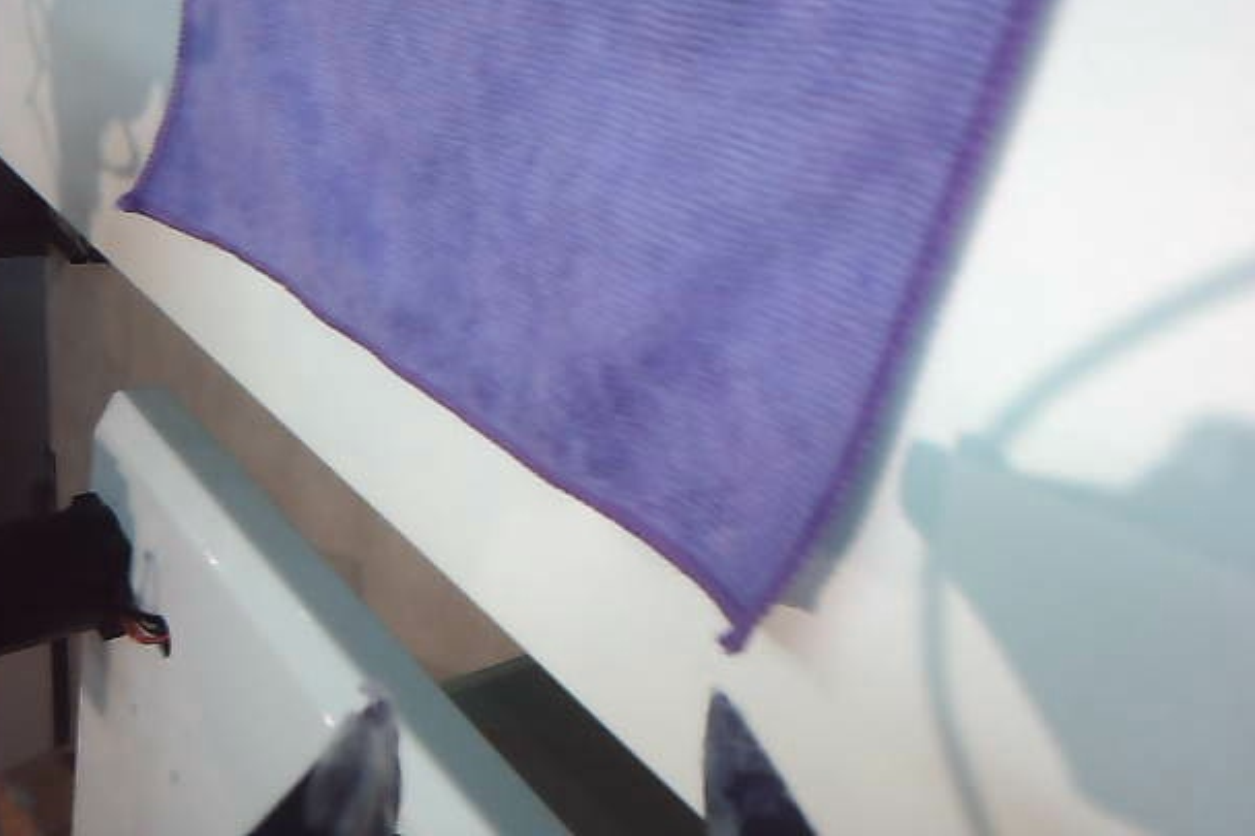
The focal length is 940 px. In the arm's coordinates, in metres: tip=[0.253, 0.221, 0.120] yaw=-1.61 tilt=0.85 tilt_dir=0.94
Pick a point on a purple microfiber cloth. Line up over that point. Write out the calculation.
Purple microfiber cloth: at (612, 133)
Spot straight below the gripper: (964, 517)
Gap right in the picture: about -0.082 m
Gap up in the picture: about 0.069 m
Picture right, in the arm's axes = (cos(yaw), sin(yaw)) = (cos(-1.61), sin(-1.61)) = (-0.039, -0.999)
Picture up, in the arm's axes = (-sin(yaw), cos(yaw)) = (0.999, -0.039)
Move = gap right * picture right + gap up * picture up = -0.082 * (-0.039, -0.999) + 0.069 * (0.999, -0.039) = (0.072, 0.079) m
Goal = tip + move = (0.253, 0.221) + (0.072, 0.079) = (0.325, 0.300) m
Length of the move = sqrt(0.072^2 + 0.079^2) = 0.107 m
Already lined up (within 0.02 m)? 0.107 >= 0.02, so no
